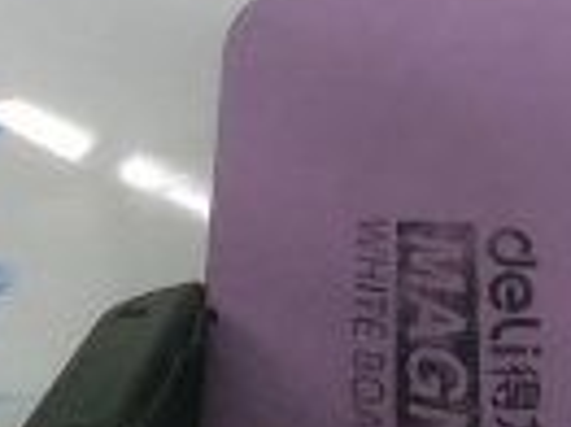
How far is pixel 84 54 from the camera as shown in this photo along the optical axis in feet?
0.504

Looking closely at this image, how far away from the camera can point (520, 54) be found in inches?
3.96

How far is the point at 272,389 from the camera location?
8.7cm

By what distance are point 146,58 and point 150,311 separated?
0.072 meters

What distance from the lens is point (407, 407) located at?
8.5 centimetres

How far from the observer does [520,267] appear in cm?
9.0

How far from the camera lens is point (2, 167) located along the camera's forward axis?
145mm

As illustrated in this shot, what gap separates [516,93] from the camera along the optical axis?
9.9 centimetres

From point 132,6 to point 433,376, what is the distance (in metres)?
0.093

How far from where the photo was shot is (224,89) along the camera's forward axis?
103 millimetres

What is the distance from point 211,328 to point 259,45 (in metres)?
0.032

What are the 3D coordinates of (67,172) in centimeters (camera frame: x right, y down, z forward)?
(-3.2, -0.6, 14.4)

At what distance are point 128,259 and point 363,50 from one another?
52 millimetres

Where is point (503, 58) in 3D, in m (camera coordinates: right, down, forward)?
(0.023, -0.016, 0.101)

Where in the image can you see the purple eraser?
(446, 403)
